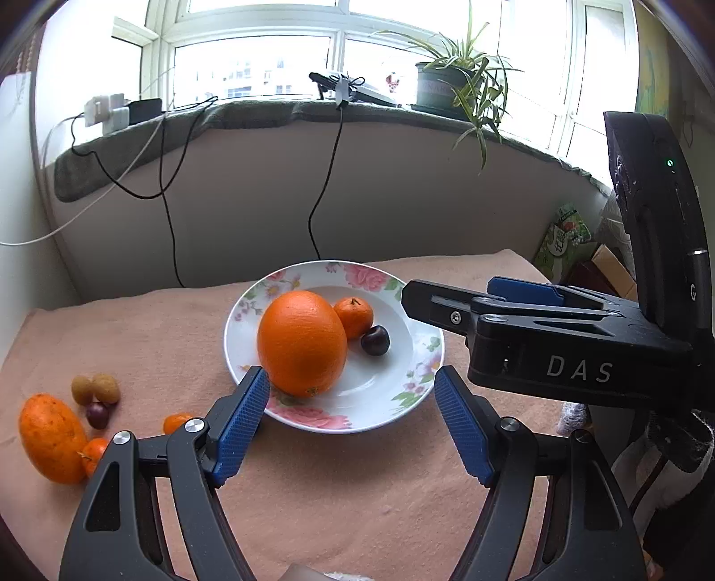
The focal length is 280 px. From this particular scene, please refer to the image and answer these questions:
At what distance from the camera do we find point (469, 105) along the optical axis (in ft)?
1.023

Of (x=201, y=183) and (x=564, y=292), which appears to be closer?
(x=564, y=292)

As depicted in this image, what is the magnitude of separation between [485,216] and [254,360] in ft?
1.848

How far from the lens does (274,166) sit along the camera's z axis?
350mm

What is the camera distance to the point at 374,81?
0.870 m

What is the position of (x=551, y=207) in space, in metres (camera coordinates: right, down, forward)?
(0.562, -0.255, 0.596)

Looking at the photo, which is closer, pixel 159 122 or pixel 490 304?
pixel 490 304

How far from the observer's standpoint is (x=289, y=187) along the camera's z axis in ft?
1.241

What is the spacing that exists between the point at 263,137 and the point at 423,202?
0.300m

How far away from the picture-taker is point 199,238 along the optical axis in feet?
1.226

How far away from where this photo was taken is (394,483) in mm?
152

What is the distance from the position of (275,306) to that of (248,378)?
3.36 inches

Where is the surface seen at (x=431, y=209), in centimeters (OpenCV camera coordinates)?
(15.1, -16.8, 49.0)

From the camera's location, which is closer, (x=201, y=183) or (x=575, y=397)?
(x=575, y=397)

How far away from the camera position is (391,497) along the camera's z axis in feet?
0.470

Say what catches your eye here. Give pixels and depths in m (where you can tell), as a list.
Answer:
- pink cloth (335,492): 0.145 m
- potted plant (452,85)
- floral white plate (393,309): 0.257 m
- small tangerine (354,316): 0.225 m
- dark cherry (374,341): 0.222 m
- speckled orange fruit (52,438)

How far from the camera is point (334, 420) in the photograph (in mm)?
162

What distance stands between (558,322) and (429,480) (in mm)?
148
